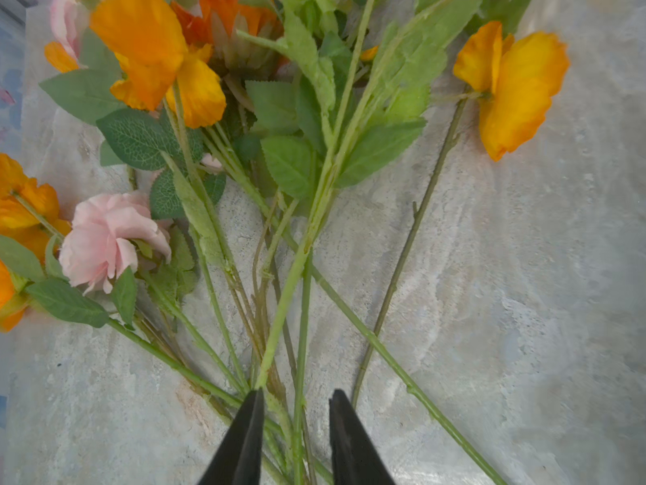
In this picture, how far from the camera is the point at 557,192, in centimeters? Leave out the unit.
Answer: 19.2
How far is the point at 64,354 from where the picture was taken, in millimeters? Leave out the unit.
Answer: 222
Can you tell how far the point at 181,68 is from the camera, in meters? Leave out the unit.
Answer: 0.141
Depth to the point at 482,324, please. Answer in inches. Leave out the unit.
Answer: 7.4
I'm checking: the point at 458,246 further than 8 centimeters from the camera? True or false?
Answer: True.
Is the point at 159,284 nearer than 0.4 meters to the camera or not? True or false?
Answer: True.
